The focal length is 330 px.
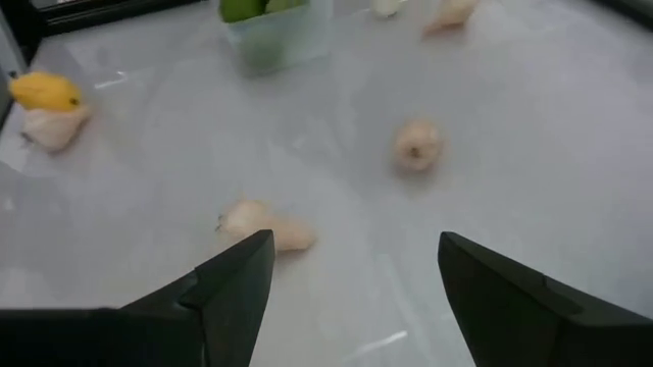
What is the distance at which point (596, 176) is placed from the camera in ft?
0.868

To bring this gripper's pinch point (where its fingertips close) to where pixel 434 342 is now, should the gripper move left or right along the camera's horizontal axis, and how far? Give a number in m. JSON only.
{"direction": "right", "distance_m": 0.054}

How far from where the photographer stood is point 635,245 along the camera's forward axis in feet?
0.752

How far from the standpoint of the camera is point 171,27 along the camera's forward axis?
46.9cm

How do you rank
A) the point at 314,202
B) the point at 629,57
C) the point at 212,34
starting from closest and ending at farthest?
the point at 314,202 → the point at 629,57 → the point at 212,34

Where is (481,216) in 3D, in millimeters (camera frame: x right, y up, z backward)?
(116, -24, -252)

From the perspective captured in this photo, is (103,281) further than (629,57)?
No

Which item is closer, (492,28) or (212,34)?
(492,28)

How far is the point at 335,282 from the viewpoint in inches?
9.11

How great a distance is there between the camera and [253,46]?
35.5cm

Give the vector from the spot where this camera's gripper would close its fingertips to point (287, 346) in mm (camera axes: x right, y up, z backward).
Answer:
(-37, -83, -100)

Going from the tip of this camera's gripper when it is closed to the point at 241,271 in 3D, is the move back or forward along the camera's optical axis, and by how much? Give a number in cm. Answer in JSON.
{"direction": "back", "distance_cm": 3.4}

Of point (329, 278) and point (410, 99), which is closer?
point (329, 278)

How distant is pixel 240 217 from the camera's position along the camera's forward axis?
224 mm

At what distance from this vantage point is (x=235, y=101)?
35.9 centimetres

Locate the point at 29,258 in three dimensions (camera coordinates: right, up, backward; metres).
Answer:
(-0.240, -0.058, -0.263)

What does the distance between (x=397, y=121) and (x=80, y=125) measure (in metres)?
0.338

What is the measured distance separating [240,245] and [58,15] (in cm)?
61.0

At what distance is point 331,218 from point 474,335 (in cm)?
18.2

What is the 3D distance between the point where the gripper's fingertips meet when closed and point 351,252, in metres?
0.138

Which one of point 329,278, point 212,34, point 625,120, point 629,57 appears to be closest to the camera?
point 329,278

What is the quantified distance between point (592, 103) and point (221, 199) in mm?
354

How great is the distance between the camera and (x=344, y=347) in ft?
0.677

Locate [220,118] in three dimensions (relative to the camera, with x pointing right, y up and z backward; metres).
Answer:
(-0.112, 0.069, -0.344)

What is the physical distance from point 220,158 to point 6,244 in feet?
0.610

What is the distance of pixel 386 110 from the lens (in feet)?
1.085

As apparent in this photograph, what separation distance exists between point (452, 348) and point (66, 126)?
1.293 ft
